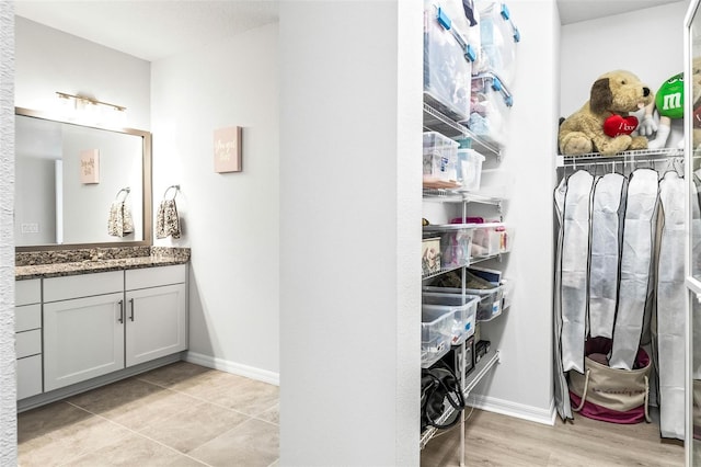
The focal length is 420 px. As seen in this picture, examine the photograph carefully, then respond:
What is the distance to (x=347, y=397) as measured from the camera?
1.23m

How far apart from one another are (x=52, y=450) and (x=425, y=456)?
6.33ft

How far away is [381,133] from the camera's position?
45.1 inches

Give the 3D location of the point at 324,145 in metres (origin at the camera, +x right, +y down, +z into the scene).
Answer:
(-0.08, -0.27, 1.26)

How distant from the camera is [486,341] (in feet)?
8.36

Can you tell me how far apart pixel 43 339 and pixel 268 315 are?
1.41 meters

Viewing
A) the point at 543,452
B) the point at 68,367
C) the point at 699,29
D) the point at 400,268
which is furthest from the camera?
the point at 68,367

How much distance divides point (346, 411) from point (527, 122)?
6.72ft

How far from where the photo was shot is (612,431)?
235 cm

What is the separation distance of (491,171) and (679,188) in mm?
1016

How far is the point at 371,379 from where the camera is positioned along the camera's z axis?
1.18 metres

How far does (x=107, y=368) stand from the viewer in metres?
2.94

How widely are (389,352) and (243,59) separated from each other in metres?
2.77

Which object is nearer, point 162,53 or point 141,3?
point 141,3

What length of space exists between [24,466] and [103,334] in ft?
3.30

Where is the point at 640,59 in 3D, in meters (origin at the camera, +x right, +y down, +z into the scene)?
(1.88, -1.13, 2.70)

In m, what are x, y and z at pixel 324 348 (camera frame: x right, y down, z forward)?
(-0.08, 0.35, 1.26)

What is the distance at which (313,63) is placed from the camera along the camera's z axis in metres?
1.27

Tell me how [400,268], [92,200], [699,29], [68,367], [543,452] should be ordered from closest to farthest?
[400,268] < [699,29] < [543,452] < [68,367] < [92,200]

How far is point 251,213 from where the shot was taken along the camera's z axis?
3164 millimetres

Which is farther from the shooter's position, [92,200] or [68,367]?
[92,200]

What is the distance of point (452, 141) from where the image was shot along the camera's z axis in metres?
1.61

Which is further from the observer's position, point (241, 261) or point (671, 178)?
point (241, 261)
